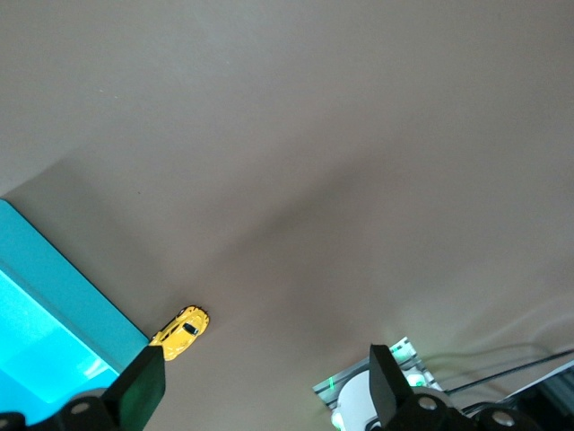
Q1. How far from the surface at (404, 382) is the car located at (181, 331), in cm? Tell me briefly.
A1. About 46.7 cm, straight-line.

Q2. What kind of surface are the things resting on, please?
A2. They are on a smooth, plain grey-brown surface.

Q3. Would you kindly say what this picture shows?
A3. It shows a robot gripper's view of a yellow toy car next to a blue container, with a pale device and a dark cable at the lower right.

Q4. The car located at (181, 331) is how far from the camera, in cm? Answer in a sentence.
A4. That's 52.3 cm.

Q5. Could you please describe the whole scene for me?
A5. A small yellow toy car sits beside a bright blue container at the left of a plain grey-brown surface. Two dark gripper parts reach in from the bottom edge, and near the right one there is a pale device with greenish lights and a dark cable. Most of the surface is empty, with soft shadows across it.

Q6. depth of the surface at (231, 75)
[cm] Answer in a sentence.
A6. I'd say 43.4 cm.

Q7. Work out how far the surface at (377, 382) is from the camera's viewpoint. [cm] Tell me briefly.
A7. Estimated at 13.5 cm.

